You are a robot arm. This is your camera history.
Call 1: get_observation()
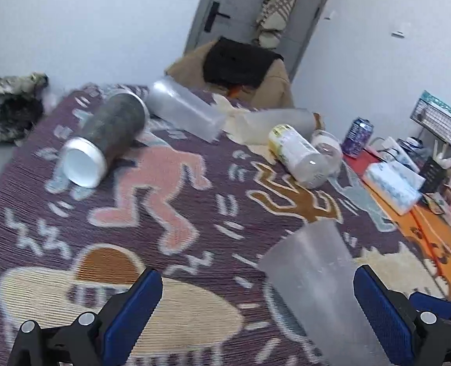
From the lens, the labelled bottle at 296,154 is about 39 cm away.
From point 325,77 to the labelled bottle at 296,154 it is 137 cm.
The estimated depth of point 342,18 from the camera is 124 cm.
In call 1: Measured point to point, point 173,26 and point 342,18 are 116 cm apart.
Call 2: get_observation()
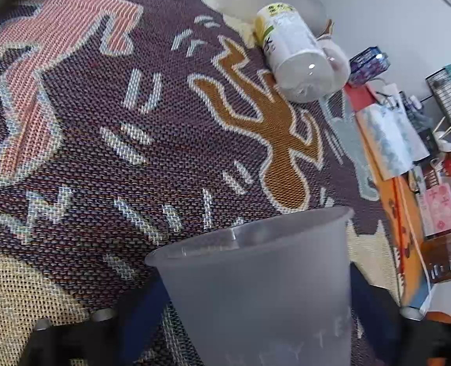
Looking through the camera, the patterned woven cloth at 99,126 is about 13 cm away.
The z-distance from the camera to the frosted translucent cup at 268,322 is 7 cm.
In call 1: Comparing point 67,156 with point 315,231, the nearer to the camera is point 315,231.
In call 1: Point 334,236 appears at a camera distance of 20 cm.
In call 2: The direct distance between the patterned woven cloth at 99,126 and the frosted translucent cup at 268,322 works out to 13 cm.
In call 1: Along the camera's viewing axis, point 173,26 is 139 cm out.
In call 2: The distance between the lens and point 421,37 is 64 cm.
